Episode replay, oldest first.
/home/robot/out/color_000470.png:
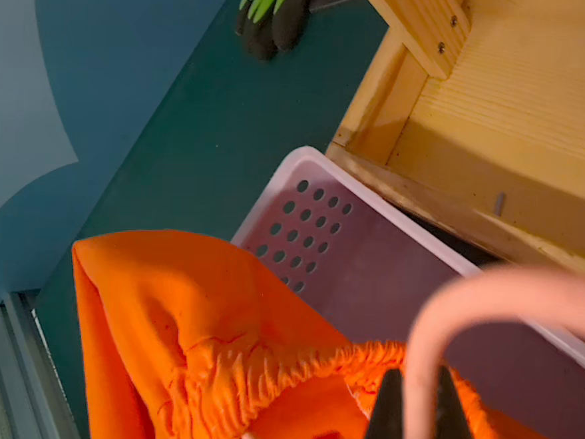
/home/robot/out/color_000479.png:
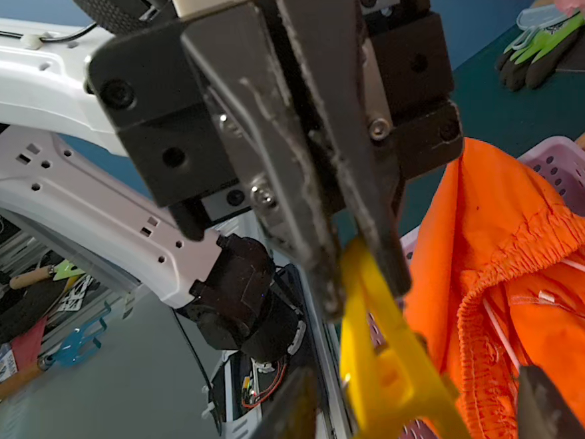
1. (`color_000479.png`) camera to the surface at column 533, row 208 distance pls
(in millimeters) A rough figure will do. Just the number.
332
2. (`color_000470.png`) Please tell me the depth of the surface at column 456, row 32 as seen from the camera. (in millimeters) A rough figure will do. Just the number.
303
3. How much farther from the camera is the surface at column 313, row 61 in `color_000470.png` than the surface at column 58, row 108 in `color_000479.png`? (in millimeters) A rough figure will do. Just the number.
105
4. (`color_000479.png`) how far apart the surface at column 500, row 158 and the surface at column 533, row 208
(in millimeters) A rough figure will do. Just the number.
58
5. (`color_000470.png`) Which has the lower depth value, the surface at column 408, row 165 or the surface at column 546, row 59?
surface at column 546, row 59
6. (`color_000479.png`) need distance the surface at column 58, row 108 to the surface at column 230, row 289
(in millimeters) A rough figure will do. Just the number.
228
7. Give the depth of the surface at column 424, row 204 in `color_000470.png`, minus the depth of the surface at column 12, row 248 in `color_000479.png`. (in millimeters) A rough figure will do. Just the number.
-1055
